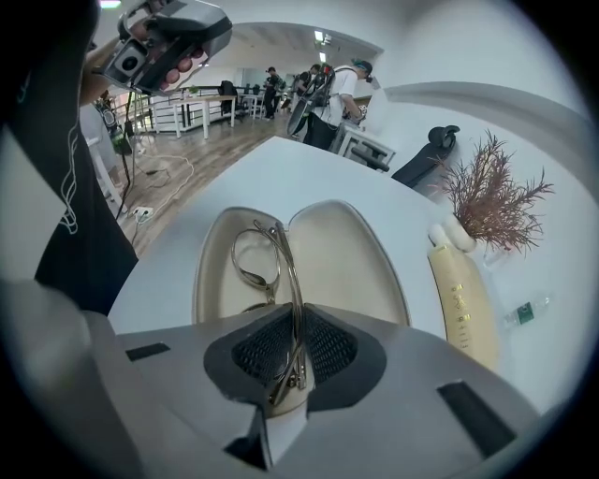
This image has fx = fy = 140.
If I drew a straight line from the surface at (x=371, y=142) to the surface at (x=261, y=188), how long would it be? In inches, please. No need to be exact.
Somewhere around 63 in.
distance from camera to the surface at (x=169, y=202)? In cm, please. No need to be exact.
It's 101 cm away.
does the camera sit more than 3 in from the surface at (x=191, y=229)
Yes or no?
yes
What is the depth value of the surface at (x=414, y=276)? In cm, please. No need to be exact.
Roughly 19 cm.
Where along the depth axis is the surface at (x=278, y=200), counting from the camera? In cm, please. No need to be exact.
Roughly 22 cm from the viewpoint.
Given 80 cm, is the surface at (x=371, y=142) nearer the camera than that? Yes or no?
no
